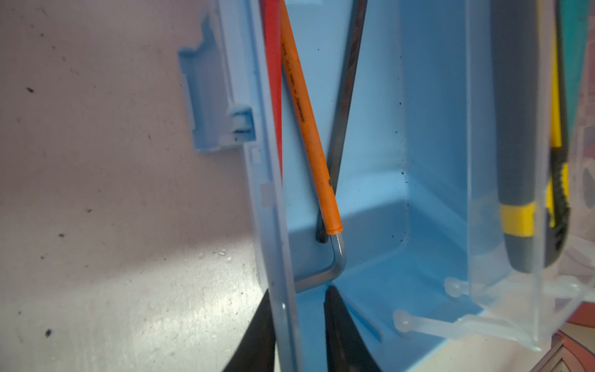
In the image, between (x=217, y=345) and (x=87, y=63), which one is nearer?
(x=87, y=63)

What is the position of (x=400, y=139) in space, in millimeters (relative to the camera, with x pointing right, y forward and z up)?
(84, 172, 33)

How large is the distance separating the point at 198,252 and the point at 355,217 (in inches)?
4.41

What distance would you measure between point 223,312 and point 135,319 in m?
0.046

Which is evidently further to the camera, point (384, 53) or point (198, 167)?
point (384, 53)

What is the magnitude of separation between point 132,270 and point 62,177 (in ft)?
0.170

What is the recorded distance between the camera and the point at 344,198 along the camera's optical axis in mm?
157

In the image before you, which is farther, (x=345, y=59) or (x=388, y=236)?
(x=388, y=236)

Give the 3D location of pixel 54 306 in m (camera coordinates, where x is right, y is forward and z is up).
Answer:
(-0.115, 0.098, -0.054)

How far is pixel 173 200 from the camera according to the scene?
0.114 meters

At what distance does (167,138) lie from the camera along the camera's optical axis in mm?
111

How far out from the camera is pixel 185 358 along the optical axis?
0.406 feet

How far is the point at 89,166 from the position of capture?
0.099 metres

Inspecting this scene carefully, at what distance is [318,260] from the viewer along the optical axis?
154mm

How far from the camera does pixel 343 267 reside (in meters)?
0.158

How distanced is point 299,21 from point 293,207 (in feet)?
0.366

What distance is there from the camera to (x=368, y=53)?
0.154 metres

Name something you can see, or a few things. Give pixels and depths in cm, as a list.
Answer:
- orange-sleeved hex key (306,129): 13.1 cm
- black hex key (349,81): 14.7 cm
